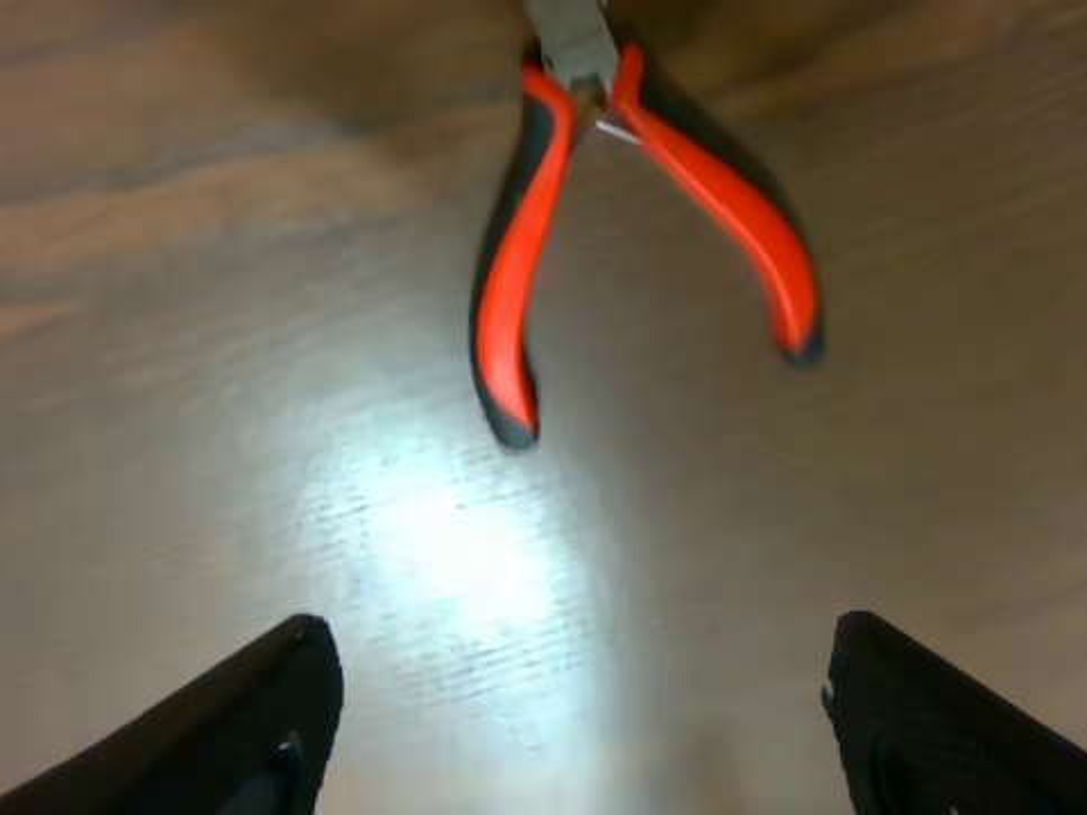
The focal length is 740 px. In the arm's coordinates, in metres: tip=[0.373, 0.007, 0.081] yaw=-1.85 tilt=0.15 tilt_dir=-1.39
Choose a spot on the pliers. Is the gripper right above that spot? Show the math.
Pliers: at (506, 272)
Where the gripper would land: (524, 432)
Error right in the image: about -0.003 m
Error up in the image: about 0.037 m
Image right, in the arm's axes = (cos(yaw), sin(yaw)) = (cos(-1.85), sin(-1.85)) = (-0.276, -0.961)
Image up, in the arm's axes = (-sin(yaw), cos(yaw)) = (0.961, -0.276)
Move = error right * image right + error up * image up = -0.003 * (-0.276, -0.961) + 0.037 * (0.961, -0.276) = (0.036, -0.007) m
Goal = tip + move = (0.373, 0.007) + (0.036, -0.007) = (0.409, 0.000) m
Distance to move = sqrt(0.036^2 + (-0.007)^2) = 0.037 m
Lined up (within 0.02 m)? 0.037 >= 0.02, so no
